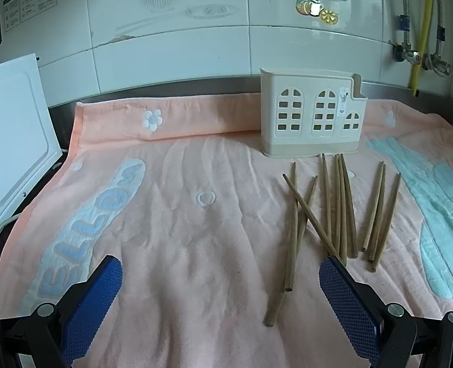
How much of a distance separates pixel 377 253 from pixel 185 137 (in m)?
0.396

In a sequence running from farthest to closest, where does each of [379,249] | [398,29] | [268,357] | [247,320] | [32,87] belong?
[398,29], [32,87], [379,249], [247,320], [268,357]

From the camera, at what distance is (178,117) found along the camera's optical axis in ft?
1.549

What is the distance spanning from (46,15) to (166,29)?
0.985 feet

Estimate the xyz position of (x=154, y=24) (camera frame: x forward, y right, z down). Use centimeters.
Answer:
(39.6, -14.1, -31.9)

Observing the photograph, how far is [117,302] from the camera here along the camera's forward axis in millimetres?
193

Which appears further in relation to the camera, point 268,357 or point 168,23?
point 168,23

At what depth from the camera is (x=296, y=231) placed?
0.256 meters

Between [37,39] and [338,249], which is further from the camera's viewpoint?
[37,39]

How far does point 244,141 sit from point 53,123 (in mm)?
443

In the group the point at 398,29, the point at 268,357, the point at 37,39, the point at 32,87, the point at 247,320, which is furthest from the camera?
the point at 398,29

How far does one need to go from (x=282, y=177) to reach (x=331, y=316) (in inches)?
8.62

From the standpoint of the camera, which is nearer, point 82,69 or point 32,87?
point 32,87

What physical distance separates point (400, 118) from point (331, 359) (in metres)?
0.589

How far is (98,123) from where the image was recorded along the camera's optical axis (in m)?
0.448

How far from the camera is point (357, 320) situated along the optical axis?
6.8 centimetres

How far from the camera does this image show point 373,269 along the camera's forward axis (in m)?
0.207

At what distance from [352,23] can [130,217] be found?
0.581 meters

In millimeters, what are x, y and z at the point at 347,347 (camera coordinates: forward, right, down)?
(147, 100, 133)

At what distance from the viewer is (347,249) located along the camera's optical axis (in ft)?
0.773

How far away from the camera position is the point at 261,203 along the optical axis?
1.011 feet

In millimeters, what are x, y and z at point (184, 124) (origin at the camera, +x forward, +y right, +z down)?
(475, -83, -120)

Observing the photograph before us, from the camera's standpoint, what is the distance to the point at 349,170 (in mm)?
368
